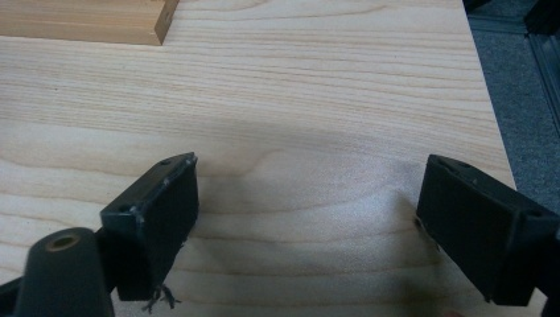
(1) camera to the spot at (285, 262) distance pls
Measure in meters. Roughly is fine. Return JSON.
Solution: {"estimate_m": 0.10}
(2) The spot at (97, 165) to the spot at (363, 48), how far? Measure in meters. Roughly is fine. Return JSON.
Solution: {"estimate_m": 0.13}
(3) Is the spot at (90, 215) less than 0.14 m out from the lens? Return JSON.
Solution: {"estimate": true}
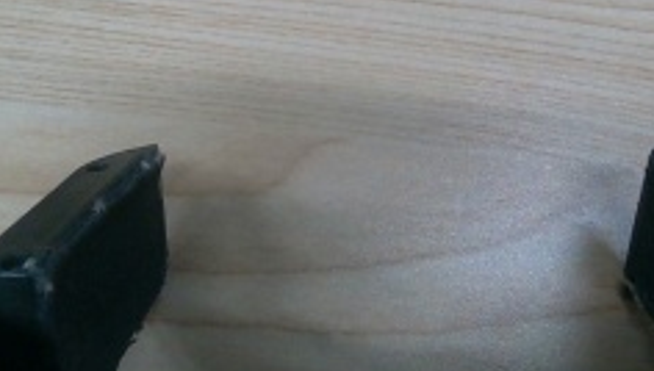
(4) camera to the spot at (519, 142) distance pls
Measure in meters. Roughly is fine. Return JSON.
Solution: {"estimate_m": 0.11}
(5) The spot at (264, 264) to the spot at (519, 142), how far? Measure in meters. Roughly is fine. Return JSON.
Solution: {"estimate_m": 0.05}
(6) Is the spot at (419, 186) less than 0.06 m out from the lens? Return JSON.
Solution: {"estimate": false}
